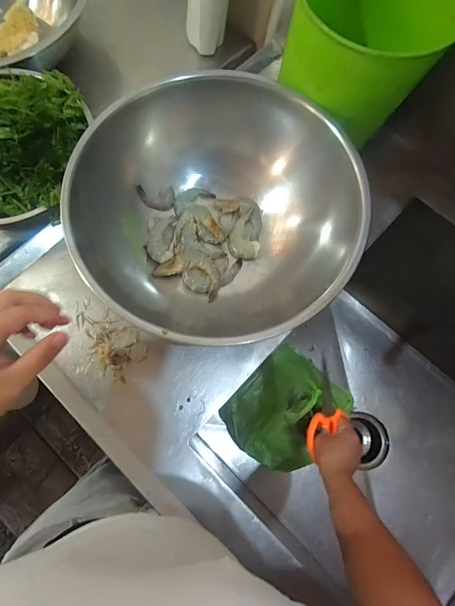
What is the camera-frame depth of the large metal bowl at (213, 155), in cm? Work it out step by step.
Edges: (60, 206), (371, 206)
True span across the view ≈ 35.2 cm
Span in the image = 371 − 60 = 311 px
Focal length ≈ 330 px
Depth = focal length × true span ÷ span in the image = 330 × 35.2 ÷ 311 = 37.4 cm
